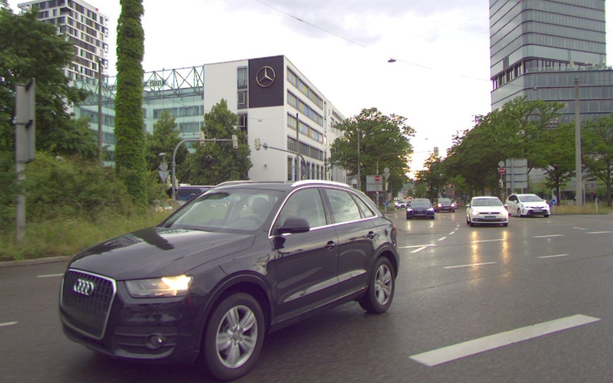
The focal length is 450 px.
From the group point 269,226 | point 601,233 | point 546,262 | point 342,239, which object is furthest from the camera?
point 601,233

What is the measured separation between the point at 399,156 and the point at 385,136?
5140 millimetres

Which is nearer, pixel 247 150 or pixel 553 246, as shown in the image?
pixel 553 246

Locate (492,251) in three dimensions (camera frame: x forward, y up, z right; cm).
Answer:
(1176, -140, 449)

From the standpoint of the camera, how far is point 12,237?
37.2ft

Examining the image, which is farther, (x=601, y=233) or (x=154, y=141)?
(x=154, y=141)

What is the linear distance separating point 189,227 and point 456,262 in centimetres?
693

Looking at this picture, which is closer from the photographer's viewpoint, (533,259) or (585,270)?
(585,270)

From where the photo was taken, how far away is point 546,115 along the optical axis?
183 ft

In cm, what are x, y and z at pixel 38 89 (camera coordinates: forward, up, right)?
(2401, 556, -1522)

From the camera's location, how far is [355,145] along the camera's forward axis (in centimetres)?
7107

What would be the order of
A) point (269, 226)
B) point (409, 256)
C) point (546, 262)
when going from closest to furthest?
point (269, 226) → point (546, 262) → point (409, 256)

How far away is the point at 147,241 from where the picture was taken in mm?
3948

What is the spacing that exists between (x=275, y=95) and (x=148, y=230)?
213 ft

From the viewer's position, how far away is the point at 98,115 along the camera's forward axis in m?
32.7

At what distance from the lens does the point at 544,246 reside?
12.8 m

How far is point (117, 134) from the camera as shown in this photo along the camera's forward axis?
17153mm

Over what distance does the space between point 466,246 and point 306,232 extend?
9.28 meters

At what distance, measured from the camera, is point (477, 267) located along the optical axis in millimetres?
9181

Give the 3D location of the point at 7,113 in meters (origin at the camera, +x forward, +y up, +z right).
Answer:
(28.19, 5.05, -20.15)

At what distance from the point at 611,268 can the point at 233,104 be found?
210ft

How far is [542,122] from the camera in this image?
56169 millimetres

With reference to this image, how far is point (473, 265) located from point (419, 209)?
75.5ft
